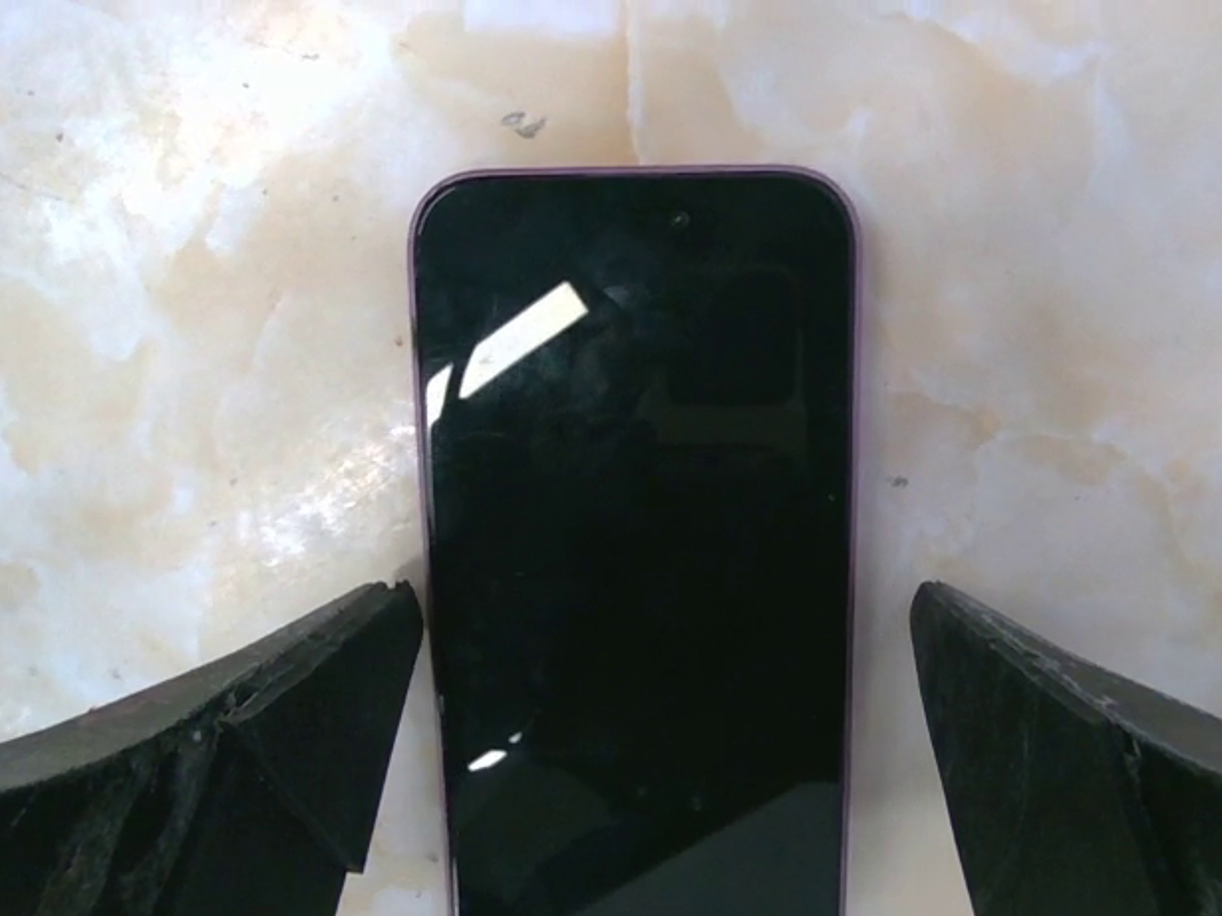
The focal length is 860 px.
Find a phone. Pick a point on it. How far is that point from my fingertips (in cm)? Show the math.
Where the fingertips would meet: pixel (655, 602), depth ≈ 14.9 cm
Phone: pixel (632, 297), depth ≈ 13.8 cm
Ahead = object depth - fingertip depth = 13.8 - 14.9 = -1.1 cm
Right of the fingertips ≈ -0.3 cm
Down from the fingertips ≈ -5.0 cm
Total distance = √(ahead² + right² + down²) = √((-1.1)² + (-0.3)² + (-5.0)²) = 5.1 cm
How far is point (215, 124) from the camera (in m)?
0.142
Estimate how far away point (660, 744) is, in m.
0.152
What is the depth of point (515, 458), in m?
0.143
